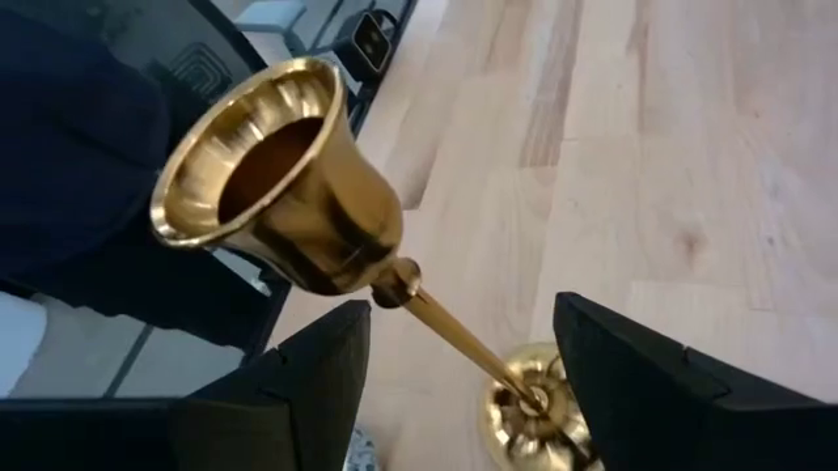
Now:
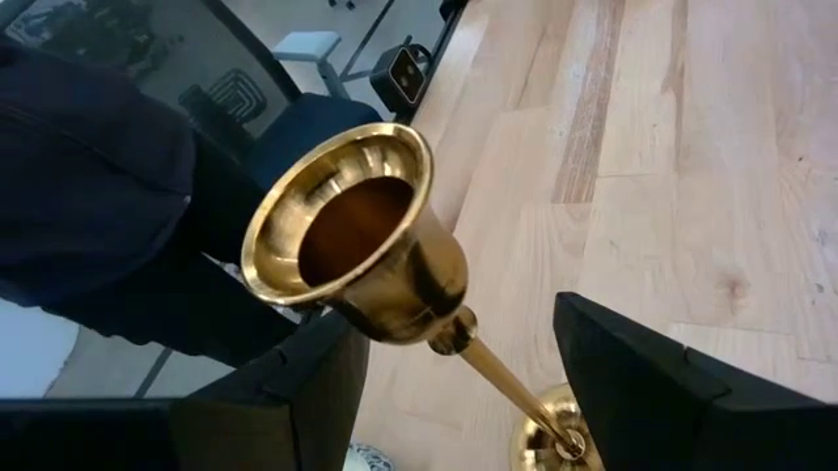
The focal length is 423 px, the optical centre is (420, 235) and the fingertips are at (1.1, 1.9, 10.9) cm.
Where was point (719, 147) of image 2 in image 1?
[681, 105]
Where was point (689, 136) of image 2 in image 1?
[652, 96]
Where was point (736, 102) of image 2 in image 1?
[697, 60]
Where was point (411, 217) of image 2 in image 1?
[319, 145]
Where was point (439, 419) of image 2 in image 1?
[409, 384]
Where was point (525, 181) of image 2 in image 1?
[492, 147]
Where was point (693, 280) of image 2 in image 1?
[654, 238]
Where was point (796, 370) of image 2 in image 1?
[747, 320]
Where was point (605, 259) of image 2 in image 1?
[571, 220]
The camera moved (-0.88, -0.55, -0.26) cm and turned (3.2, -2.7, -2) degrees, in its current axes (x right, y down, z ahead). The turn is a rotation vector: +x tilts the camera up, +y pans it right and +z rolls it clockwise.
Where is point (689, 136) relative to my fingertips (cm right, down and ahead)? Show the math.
Same point in image 1: (652, 96)
Lens distortion: small, but there's too little parallax to triangulate reliably
Depth ≈ 26.4 cm
Right of the camera ≈ 17.0 cm
Down from the camera ≈ -6.3 cm
Offset = (right, down, depth) - fingertips = (17.0, -6.3, 26.4) - (1.1, 1.9, 10.9) = (15.9, -8.2, 15.5) cm
Between the fingers? no
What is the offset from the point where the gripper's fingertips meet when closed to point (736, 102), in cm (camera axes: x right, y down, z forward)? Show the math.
Same point in image 1: (697, 60)
Lens distortion: small, but there's too little parallax to triangulate reliably
Depth ≈ 26.1 cm
Right of the camera ≈ 19.8 cm
Down from the camera ≈ -8.3 cm
Offset = (right, down, depth) - fingertips = (19.8, -8.3, 26.1) - (1.1, 1.9, 10.9) = (18.7, -10.2, 15.2) cm
Between the fingers? no
